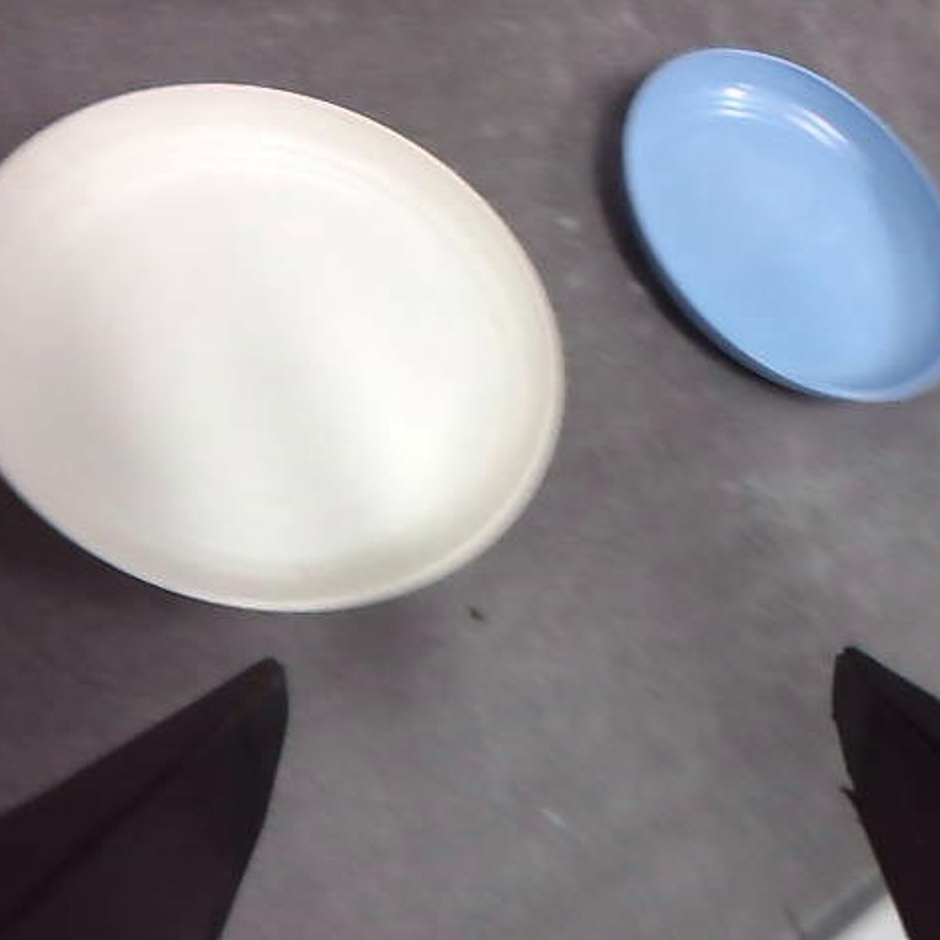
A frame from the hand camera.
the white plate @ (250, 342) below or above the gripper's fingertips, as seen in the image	Above
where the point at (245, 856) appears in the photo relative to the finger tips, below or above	Below
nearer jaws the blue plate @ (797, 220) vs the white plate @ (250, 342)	The white plate
